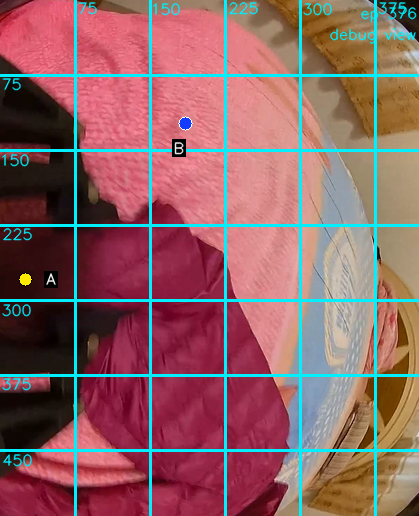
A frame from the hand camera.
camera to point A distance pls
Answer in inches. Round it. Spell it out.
three inches
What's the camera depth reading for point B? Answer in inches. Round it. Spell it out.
six inches
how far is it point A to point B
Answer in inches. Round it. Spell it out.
seven inches
